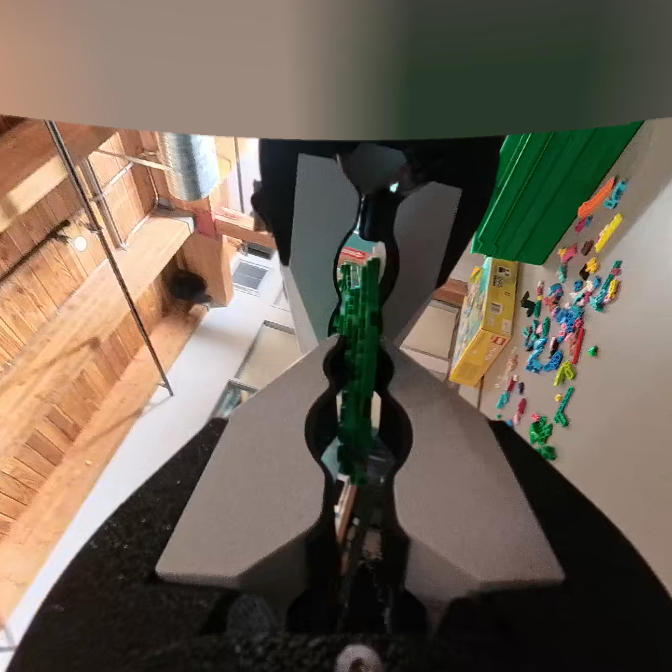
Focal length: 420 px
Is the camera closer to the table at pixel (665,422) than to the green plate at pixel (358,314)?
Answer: no
